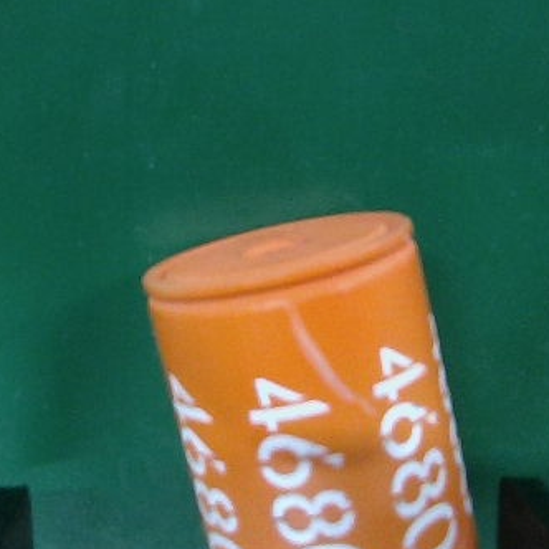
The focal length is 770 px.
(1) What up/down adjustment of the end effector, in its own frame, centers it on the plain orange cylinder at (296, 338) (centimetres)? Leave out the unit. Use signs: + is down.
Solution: -4.4
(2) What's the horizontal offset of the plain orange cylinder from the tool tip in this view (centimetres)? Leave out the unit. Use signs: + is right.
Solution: 0.3
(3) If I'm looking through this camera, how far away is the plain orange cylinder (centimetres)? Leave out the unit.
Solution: 12.1
